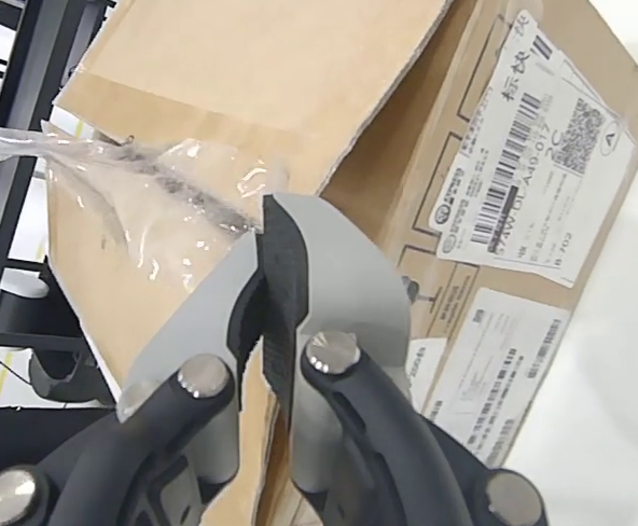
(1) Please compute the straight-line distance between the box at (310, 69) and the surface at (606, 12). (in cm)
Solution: 20.7 cm
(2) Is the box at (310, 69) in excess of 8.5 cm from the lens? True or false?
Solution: true
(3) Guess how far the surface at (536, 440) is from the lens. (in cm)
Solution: 28.0 cm
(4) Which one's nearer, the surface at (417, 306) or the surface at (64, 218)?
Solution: the surface at (417, 306)
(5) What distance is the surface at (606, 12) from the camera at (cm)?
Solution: 27.6 cm
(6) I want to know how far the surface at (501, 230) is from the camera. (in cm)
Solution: 20.0 cm
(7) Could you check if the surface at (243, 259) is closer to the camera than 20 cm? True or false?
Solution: true
